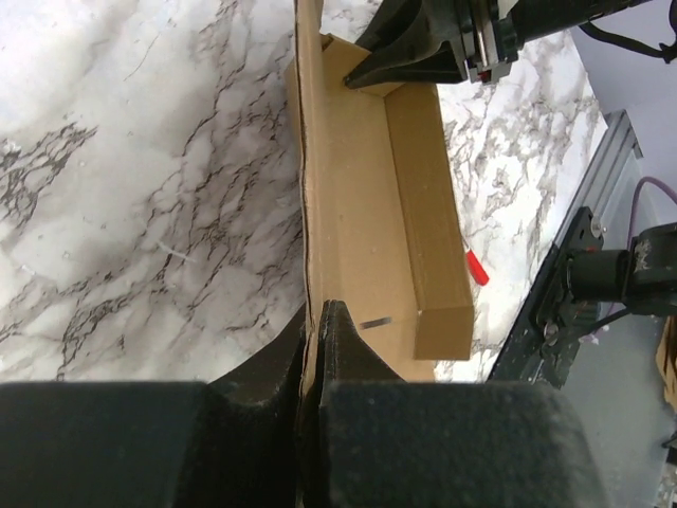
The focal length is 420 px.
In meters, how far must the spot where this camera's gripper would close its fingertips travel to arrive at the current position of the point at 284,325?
0.138

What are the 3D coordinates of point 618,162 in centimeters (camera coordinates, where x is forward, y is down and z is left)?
(62.0, -14.7, -41.7)

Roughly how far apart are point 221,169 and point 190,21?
0.090m

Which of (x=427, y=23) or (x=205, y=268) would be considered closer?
(x=427, y=23)

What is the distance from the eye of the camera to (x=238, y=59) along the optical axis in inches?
10.48

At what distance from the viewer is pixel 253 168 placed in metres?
0.270

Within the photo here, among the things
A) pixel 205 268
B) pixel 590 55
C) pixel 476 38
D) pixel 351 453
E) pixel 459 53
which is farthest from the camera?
pixel 590 55

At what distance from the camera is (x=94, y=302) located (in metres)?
0.215

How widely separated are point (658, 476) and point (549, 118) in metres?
0.619

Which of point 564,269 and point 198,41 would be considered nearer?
point 198,41

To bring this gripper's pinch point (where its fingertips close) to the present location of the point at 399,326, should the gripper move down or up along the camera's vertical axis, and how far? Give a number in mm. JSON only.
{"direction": "down", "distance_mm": 30}

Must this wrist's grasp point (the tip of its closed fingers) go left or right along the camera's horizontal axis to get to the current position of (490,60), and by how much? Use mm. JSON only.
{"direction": "right", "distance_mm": 72}

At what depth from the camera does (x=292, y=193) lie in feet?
0.943

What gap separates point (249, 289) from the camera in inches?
10.50

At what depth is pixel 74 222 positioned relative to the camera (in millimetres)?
211

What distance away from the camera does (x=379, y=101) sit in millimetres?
308

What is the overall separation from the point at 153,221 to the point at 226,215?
0.043 metres

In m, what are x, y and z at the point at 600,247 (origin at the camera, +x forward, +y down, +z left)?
(0.561, -0.017, -0.352)

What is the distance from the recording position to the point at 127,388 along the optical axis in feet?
0.111

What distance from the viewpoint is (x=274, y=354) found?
94mm

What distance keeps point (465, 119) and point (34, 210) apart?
1.180 feet

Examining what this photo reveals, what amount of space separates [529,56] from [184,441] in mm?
565

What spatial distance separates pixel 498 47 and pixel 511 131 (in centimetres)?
30.4

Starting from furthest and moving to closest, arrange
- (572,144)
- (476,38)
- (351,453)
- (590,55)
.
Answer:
(590,55)
(572,144)
(476,38)
(351,453)

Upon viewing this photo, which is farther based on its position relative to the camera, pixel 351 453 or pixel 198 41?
pixel 198 41

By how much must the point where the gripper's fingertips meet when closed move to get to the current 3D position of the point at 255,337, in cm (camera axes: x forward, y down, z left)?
(11.9, 3.2, 4.9)

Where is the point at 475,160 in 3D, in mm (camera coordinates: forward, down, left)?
(413, -99, -133)
